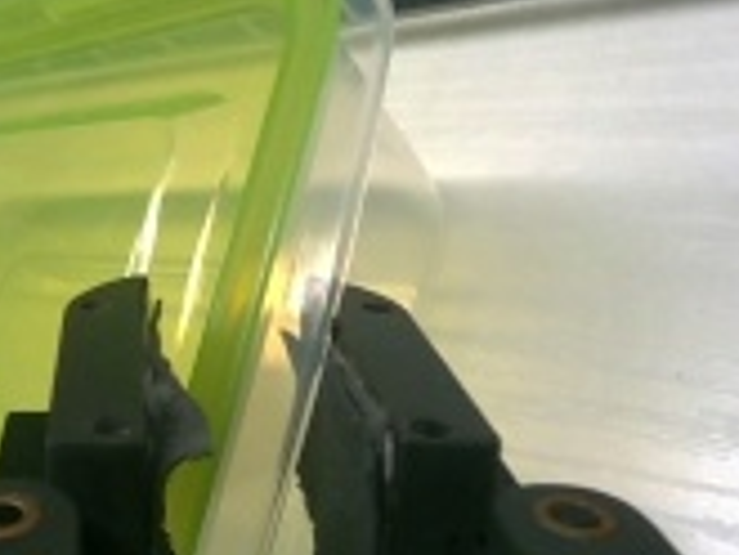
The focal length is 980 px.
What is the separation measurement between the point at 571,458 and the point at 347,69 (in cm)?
7.0

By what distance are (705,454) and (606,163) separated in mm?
44

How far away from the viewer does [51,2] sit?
0.463 feet

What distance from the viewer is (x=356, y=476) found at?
80 mm

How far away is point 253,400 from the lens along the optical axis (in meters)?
0.089

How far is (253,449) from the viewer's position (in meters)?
0.090

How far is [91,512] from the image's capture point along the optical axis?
71 millimetres

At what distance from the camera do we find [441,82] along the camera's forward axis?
174mm

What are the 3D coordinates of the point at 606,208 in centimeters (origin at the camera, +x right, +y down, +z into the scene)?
(3.2, -1.0, 14.9)

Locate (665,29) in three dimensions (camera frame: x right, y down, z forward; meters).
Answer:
(0.041, -0.036, 0.155)

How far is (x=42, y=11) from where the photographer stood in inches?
5.70

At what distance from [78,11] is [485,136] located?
2.65 inches

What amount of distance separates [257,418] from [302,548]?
67 mm

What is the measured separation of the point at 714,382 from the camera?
13.3cm

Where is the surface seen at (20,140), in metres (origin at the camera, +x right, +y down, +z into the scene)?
(-0.062, -0.025, 0.166)

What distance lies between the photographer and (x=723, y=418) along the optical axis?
5.15 inches

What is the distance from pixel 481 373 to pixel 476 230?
2.2 centimetres
